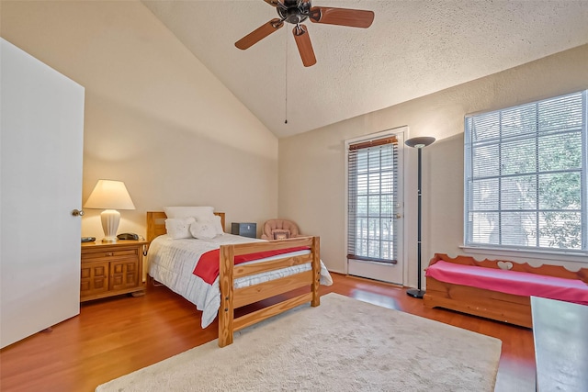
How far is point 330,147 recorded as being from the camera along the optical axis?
4.56 meters

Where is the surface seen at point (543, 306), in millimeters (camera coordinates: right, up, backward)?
(1372, -607, -1421)

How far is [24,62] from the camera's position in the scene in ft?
6.68

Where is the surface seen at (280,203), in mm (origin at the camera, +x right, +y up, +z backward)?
(-278, -153, -5383)

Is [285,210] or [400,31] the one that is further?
[285,210]

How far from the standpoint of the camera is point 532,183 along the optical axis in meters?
2.74

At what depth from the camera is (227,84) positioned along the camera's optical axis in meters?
4.53

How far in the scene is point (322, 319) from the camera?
246cm

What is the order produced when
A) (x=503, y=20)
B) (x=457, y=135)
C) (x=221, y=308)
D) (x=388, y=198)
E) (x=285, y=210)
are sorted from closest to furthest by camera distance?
(x=221, y=308), (x=503, y=20), (x=457, y=135), (x=388, y=198), (x=285, y=210)

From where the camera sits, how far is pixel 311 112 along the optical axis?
4.38m

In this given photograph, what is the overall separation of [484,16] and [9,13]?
4.72 metres

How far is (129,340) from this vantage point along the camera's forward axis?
2.05 m

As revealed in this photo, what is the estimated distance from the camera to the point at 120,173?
11.2ft

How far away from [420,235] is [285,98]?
2963 millimetres

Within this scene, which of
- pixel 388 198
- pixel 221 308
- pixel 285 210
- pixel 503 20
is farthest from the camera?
pixel 285 210

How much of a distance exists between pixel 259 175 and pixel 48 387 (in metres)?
4.01

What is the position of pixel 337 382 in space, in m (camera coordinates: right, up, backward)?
(0.26, -1.11, -1.54)

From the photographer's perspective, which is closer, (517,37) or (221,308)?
(221,308)

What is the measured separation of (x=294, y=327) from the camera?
2.26 m

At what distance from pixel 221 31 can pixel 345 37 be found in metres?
1.74

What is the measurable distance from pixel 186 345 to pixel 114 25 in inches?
155

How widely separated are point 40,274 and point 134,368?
127 centimetres

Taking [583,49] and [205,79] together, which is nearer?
[583,49]
